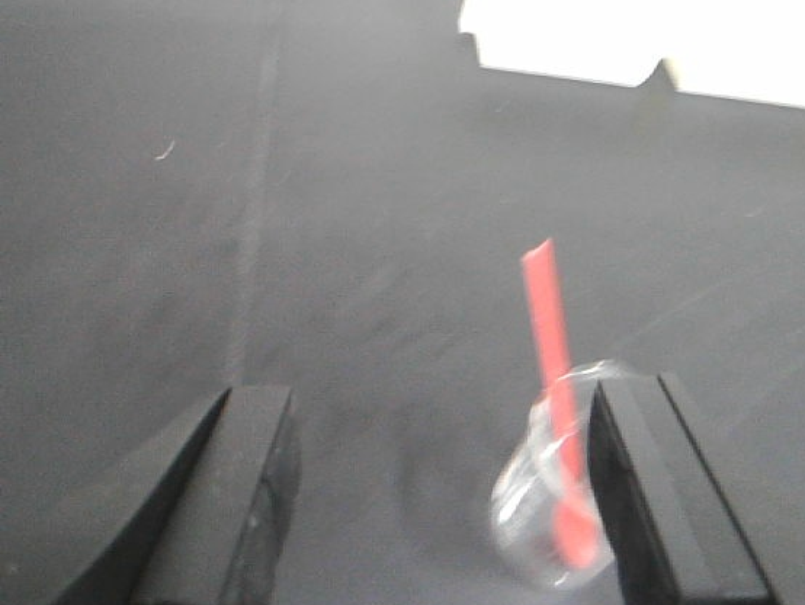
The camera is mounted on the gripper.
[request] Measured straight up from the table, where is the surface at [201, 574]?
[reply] around 20.1 cm
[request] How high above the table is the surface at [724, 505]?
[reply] around 21.0 cm
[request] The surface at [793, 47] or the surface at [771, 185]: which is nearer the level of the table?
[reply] the surface at [771, 185]
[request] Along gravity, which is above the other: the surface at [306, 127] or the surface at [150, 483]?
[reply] the surface at [150, 483]
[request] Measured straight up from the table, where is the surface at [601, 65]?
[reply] around 1.5 cm
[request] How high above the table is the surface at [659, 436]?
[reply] around 20.3 cm
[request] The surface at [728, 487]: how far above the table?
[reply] around 20.9 cm
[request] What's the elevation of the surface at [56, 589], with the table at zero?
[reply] around 20.8 cm
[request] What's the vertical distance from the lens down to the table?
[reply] around 28.3 cm
